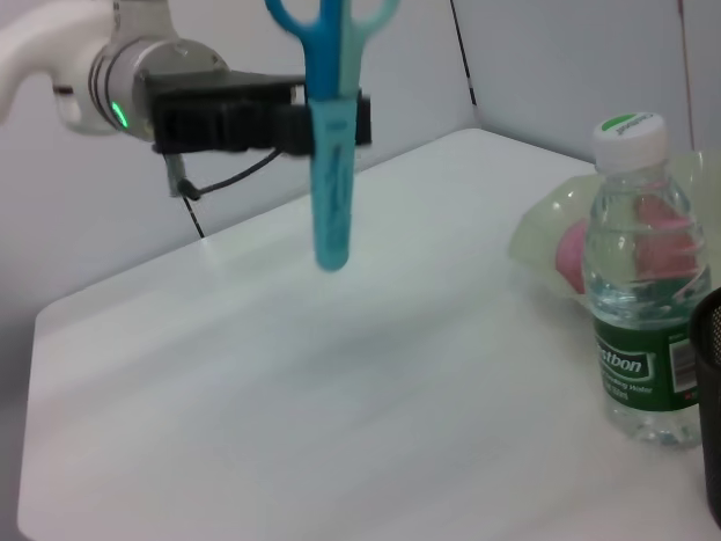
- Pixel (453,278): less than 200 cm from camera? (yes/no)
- yes
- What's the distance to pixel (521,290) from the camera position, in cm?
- 56.0 cm
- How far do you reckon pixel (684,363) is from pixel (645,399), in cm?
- 3.1 cm
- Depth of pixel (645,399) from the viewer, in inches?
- 14.4 in
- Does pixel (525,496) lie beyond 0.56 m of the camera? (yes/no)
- no
